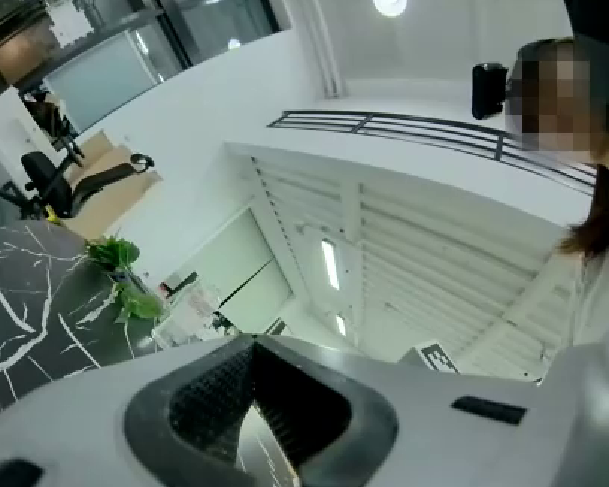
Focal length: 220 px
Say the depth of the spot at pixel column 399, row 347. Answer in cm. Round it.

444 cm

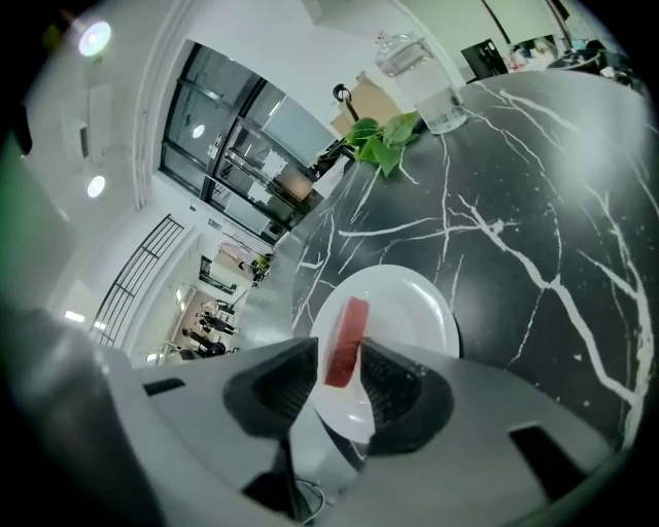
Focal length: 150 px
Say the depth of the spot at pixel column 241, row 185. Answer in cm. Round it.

329 cm

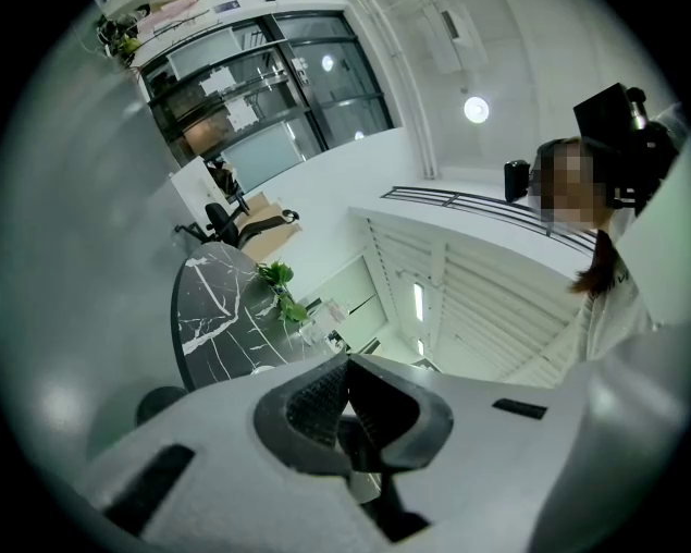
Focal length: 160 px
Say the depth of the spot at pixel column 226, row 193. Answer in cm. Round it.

214 cm

